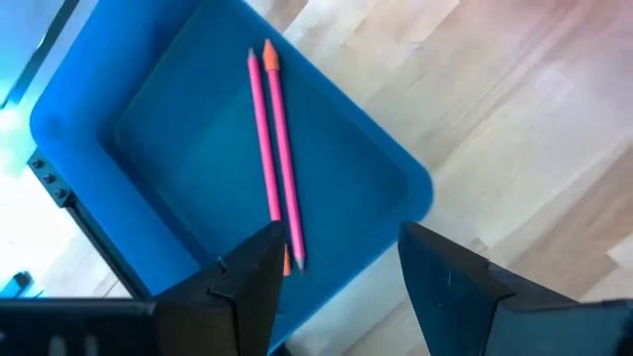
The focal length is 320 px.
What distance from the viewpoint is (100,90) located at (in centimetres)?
27.1

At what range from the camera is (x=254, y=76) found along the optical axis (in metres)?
0.26

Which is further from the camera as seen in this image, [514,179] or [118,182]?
[118,182]

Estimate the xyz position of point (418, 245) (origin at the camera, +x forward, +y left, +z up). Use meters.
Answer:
(0.090, -0.028, -0.018)

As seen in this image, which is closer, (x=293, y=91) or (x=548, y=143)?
(x=548, y=143)

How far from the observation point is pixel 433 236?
0.303 feet

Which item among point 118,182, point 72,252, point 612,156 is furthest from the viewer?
point 72,252

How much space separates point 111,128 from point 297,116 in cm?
18.9

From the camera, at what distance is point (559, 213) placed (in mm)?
206

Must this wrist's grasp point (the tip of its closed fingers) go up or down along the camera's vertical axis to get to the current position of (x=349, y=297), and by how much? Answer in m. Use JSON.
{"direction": "down", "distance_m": 0.072}

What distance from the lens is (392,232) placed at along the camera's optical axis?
233mm

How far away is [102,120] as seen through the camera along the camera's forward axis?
295mm

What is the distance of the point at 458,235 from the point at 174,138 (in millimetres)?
249

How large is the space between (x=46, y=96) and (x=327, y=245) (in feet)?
0.80

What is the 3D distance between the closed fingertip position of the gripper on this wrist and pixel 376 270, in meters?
0.15

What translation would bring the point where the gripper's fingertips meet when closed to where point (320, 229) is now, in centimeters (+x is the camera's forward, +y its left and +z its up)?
(14.3, 0.8, -1.9)

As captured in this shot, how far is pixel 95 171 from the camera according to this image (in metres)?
0.27

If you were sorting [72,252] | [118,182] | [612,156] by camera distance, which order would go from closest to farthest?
[612,156] → [118,182] → [72,252]

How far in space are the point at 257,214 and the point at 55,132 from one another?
0.587 feet

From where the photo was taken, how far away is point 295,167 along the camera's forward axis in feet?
0.84

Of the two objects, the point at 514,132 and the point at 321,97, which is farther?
the point at 321,97

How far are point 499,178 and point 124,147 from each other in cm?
32.4

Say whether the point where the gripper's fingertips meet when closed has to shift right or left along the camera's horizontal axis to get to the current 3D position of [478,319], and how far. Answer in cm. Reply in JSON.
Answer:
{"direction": "right", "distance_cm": 2.2}

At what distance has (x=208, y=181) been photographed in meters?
0.28

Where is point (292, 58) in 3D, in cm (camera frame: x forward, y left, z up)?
(24.8, 2.0, 9.5)

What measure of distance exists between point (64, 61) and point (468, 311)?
296 mm

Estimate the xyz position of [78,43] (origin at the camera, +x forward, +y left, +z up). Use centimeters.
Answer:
(22.9, 17.3, 10.0)
